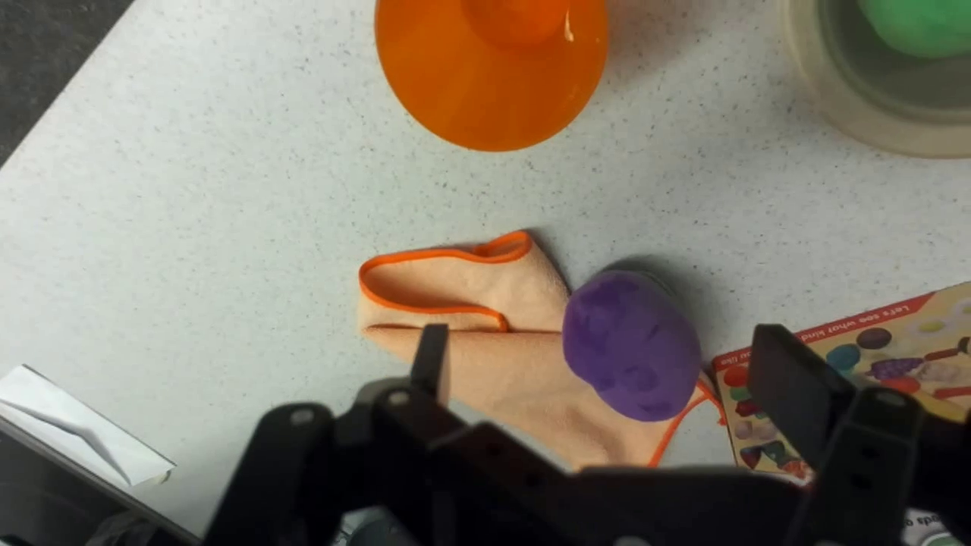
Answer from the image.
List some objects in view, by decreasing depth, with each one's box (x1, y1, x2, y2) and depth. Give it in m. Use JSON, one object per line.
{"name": "white paper", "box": [0, 366, 174, 488], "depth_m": 0.523}
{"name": "orange cloth", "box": [359, 231, 724, 469], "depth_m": 0.348}
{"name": "purple clay ball", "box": [562, 271, 702, 422], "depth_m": 0.276}
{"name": "orange bowl", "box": [376, 0, 608, 151], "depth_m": 0.225}
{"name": "beige bowl", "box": [781, 0, 971, 158], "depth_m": 0.219}

